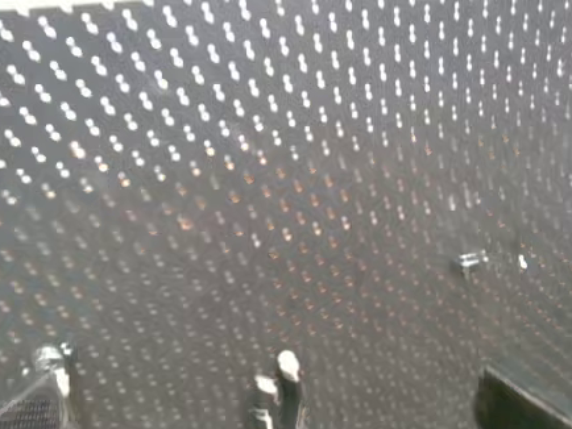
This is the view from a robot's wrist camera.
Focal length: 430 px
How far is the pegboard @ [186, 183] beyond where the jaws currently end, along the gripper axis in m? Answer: Around 0.225 m.
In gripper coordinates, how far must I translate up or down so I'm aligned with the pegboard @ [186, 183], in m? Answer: Down 0.031 m.
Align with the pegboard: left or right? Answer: Left.
